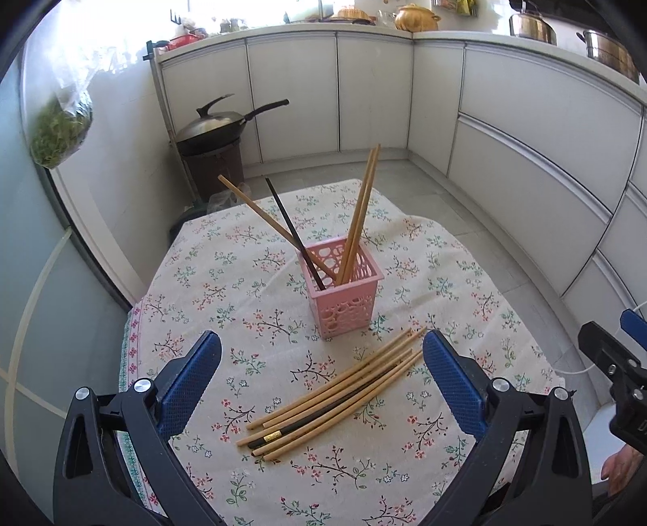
Depth reading at point x=199, y=147 in cm? Just the number.
75.1
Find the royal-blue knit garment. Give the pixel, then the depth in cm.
no royal-blue knit garment in view
Okay, the floral tablecloth at x=251, y=259 versus point x=182, y=216: which one's closer to the camera?
floral tablecloth at x=251, y=259
How far into the scene is the loose chopsticks at x=335, y=390, counting from the camera in cm? Just the number.
25.8
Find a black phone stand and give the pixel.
not visible
